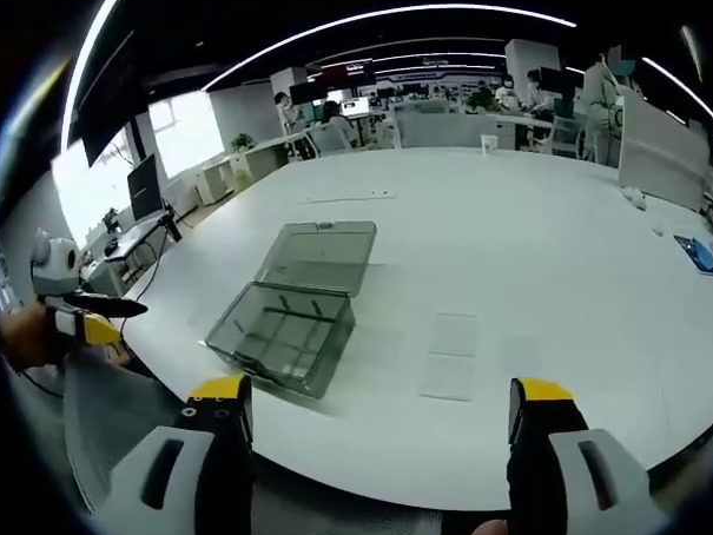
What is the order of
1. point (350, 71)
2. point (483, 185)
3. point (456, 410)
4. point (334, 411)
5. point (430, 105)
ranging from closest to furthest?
point (456, 410), point (334, 411), point (483, 185), point (430, 105), point (350, 71)

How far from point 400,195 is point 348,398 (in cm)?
50.7

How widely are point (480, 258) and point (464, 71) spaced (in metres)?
5.662

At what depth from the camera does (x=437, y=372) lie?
0.226 m

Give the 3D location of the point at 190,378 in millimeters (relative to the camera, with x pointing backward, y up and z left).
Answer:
(-270, -157, 240)

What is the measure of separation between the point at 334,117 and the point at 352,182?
175.0 cm

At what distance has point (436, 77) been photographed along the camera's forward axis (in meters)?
3.974

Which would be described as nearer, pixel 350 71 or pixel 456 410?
pixel 456 410

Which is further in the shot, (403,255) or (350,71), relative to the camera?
(350,71)

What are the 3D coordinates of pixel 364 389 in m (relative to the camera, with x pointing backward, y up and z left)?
(-0.230, -0.124, -0.007)

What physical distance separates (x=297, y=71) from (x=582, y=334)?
638.0 cm

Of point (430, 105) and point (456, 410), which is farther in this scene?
point (430, 105)

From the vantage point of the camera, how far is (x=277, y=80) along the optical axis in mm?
4369

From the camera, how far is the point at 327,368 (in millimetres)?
236

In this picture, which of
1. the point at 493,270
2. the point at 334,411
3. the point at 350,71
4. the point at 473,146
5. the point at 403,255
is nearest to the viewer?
the point at 334,411

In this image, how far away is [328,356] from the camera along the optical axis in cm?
23.5

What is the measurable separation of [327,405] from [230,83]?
6298 millimetres

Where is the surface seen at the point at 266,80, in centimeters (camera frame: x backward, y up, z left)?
(-471.8, 475.3, 238.9)

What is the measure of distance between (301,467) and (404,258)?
1.061 ft

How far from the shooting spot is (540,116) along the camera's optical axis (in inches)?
94.41

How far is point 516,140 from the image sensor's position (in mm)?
2353

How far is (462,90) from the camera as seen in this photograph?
12.400 ft

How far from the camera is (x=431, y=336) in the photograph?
26.4cm
